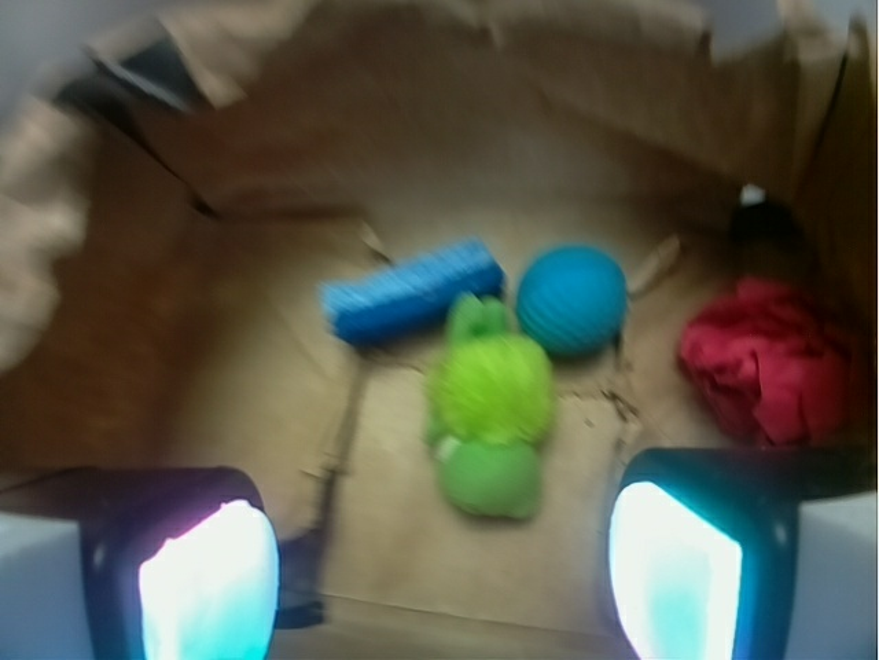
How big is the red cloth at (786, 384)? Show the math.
Real size ≈ 5.2 cm
Edge pixels: (721, 299), (826, 435)
Size in pixels = √((826 − 721)² + (435 − 299)²) = 172 px
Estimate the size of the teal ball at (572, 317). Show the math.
Real size ≈ 3.8 cm
Edge pixels: (572, 246), (572, 356)
Size in pixels = 356 − 246 = 110 px
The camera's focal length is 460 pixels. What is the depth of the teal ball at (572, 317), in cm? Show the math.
Depth = focal length × real size ÷ size in pixels = 460 × 3.8 ÷ 110 = 15.9 cm
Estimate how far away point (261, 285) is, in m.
0.205
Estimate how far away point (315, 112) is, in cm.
17.4
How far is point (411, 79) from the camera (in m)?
0.161
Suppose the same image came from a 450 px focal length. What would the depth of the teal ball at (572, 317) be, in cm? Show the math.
Depth = focal length × real size ÷ size in pixels = 450 × 3.8 ÷ 110 = 15.5 cm
